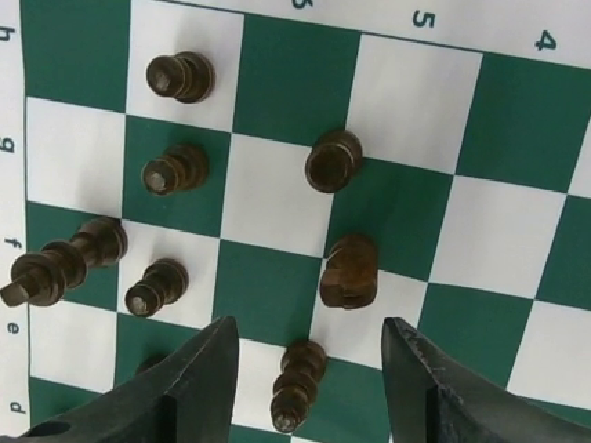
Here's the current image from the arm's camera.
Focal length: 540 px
Of the left or right border of the picture, which does the dark pawn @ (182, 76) sit away from?
right
Suppose two copies of the dark pawn slid sideways at the same speed in opposite directions. Which way, right or left, is the one that exits the photo last going?
right
